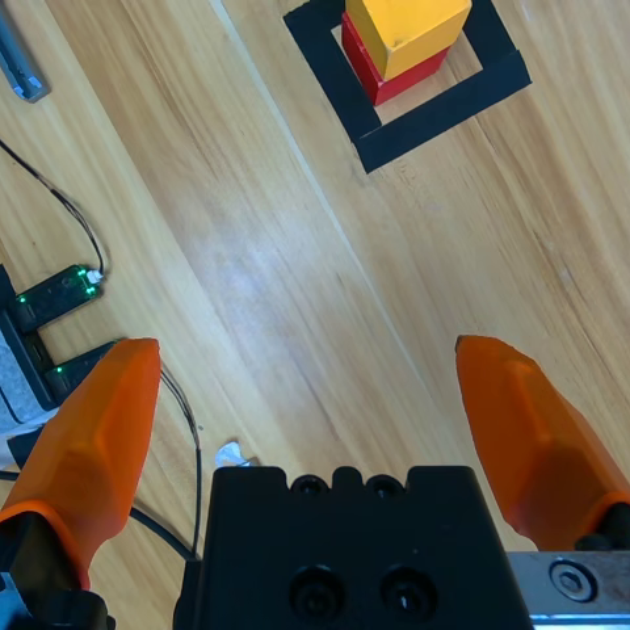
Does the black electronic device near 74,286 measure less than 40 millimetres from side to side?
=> yes
